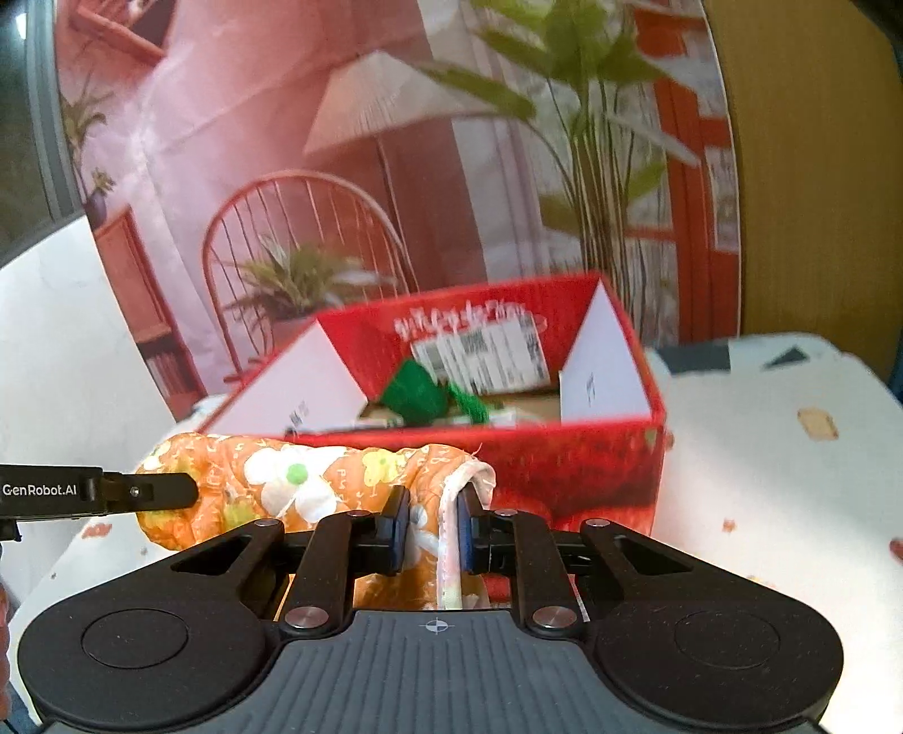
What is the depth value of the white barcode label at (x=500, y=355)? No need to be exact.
Its depth is about 42 centimetres.

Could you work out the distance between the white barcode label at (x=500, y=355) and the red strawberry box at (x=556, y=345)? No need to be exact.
Roughly 6 centimetres in a straight line.

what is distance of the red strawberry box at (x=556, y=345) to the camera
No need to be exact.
Approximately 40 centimetres.

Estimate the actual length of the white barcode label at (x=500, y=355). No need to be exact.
I make the white barcode label at (x=500, y=355) about 12 centimetres.

